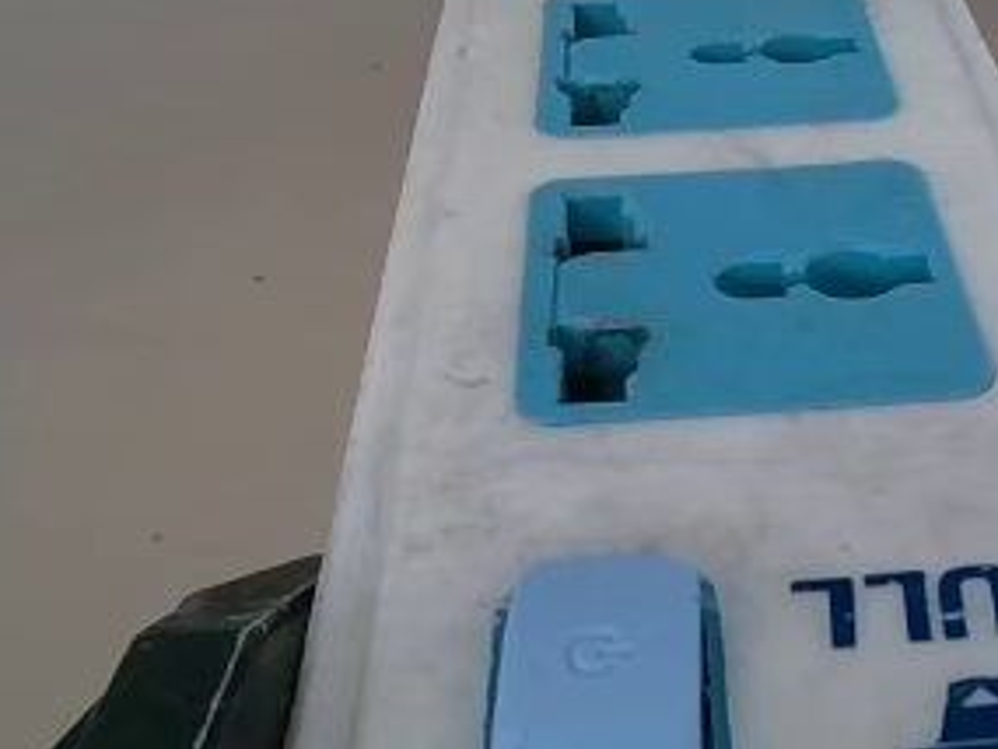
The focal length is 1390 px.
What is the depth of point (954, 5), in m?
0.141
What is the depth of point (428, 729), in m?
0.072
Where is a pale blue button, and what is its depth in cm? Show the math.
Location: (604, 708)
Opposite edges: (495, 705), (702, 705)
Size in pixels = 702 - 495 = 207 px
Actual size ≈ 1.0 cm
Depth = focal length · actual size / size in pixels = 1390 · 1.0 / 207 = 6.7 cm
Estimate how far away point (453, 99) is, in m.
0.130
